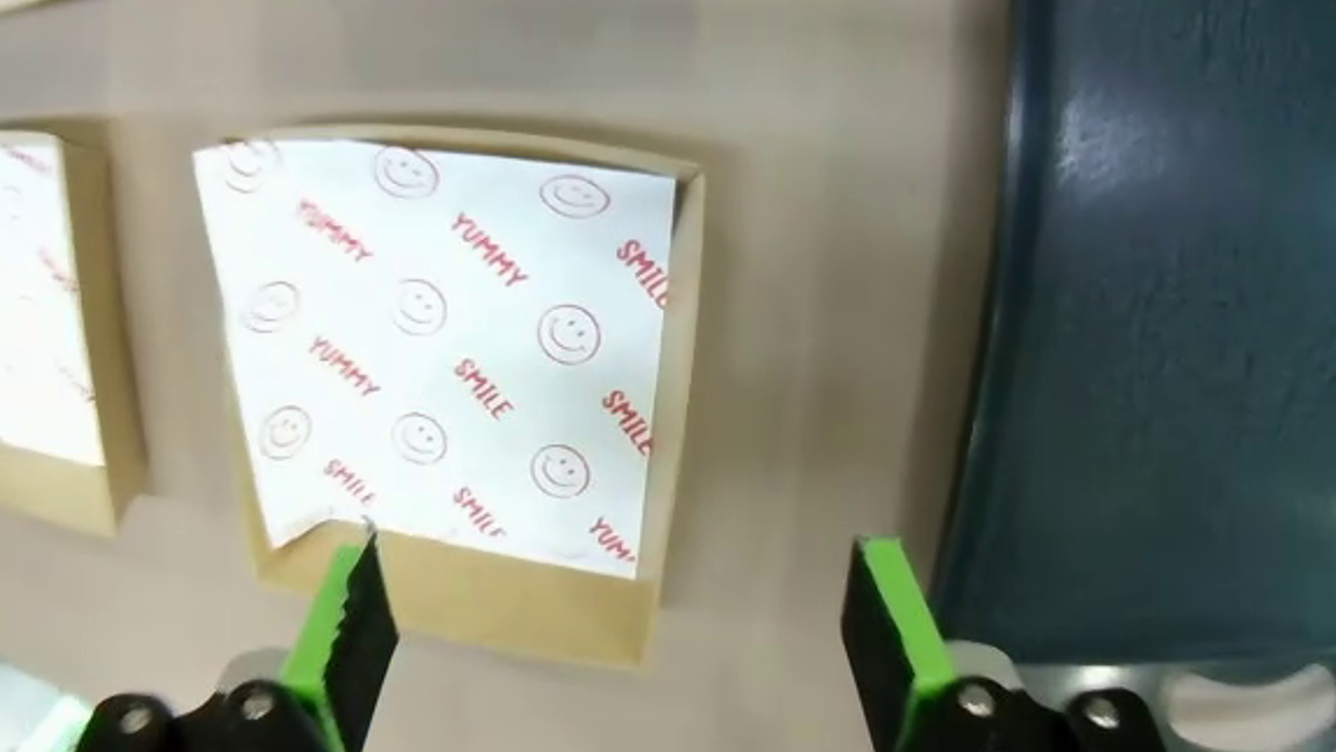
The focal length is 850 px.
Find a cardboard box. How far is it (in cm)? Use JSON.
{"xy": [448, 345], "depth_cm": 24.0}
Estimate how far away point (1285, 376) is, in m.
0.19
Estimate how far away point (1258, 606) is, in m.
0.21
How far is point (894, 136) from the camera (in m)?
0.20
